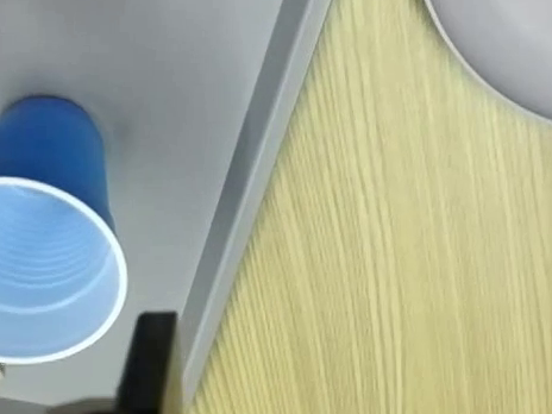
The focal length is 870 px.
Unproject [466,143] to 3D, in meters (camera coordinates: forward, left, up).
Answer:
(0.480, -0.104, 0.035)

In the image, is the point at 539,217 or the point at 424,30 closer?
the point at 424,30

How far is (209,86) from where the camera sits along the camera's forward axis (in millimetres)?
446

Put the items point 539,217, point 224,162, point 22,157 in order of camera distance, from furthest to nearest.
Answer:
point 539,217, point 224,162, point 22,157

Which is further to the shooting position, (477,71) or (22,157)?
(477,71)

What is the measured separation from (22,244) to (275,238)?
145 millimetres

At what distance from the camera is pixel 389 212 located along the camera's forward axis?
496mm

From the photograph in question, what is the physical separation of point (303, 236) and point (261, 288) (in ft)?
0.140

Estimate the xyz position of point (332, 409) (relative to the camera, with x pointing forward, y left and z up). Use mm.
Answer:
(564, -37, -133)

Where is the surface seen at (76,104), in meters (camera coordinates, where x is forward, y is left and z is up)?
(0.443, 0.102, 0.052)

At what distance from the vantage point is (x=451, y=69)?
0.459 m

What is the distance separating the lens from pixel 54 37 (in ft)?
1.395

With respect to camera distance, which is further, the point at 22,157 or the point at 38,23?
the point at 38,23

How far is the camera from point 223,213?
477 mm

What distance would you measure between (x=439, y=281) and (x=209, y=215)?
0.146 metres

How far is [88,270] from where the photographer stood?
0.400 meters

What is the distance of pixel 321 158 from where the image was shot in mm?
476

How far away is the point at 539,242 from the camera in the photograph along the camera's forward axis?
0.517 meters

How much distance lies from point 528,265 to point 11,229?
0.300 meters

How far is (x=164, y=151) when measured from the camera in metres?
0.461

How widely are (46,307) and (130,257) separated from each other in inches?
3.93

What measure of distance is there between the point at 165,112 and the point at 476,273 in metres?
0.211

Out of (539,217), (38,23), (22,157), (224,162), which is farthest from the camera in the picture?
(539,217)
